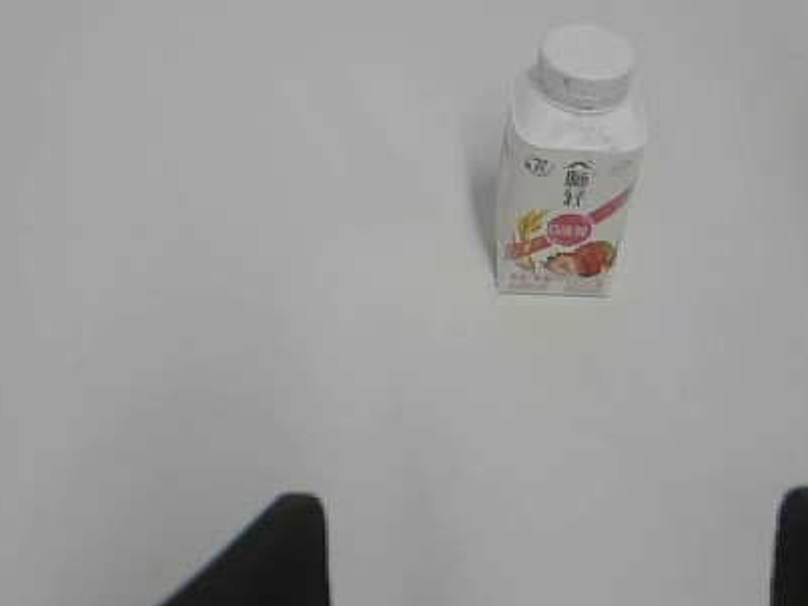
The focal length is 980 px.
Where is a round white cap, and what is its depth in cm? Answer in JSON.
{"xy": [586, 63], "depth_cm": 39.7}
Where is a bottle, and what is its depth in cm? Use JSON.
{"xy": [578, 123], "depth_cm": 40.3}
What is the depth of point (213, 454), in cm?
39.6
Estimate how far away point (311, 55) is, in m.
0.576
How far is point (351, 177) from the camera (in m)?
0.510
